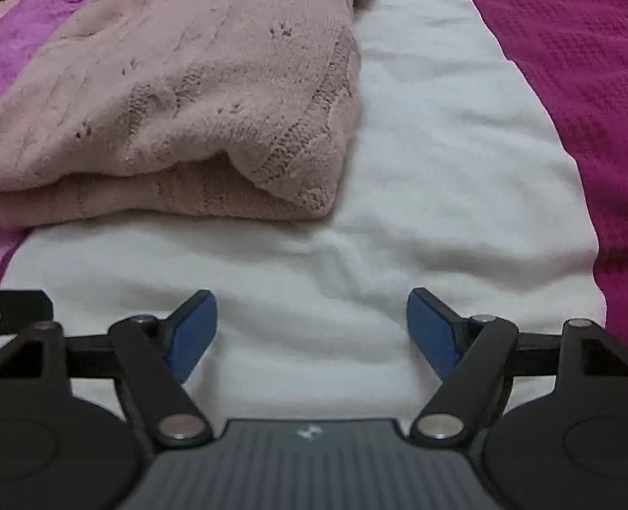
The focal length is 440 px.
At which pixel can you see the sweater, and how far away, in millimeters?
[175,88], 166 millimeters

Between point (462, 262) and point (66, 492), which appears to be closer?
point (66, 492)

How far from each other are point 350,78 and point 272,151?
0.054 m

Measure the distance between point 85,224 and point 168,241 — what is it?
0.053 meters

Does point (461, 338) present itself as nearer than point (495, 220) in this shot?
Yes

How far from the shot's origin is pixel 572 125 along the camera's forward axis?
16.7 cm

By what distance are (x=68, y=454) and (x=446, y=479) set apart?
4.9 centimetres

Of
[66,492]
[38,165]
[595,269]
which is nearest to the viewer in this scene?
[66,492]

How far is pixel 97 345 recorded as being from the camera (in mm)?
85

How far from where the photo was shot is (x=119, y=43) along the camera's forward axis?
219 mm

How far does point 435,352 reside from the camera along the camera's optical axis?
0.378ft

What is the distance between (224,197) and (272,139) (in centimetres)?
3.7

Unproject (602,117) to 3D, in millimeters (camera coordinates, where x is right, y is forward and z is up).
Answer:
(132, 163, 58)

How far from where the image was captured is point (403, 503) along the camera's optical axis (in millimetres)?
47

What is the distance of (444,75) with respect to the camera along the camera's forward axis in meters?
0.212

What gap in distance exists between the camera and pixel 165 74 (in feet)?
0.554

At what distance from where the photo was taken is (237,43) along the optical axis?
171mm

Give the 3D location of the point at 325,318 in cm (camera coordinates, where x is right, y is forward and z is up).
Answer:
(0.4, 16.4, -2.4)
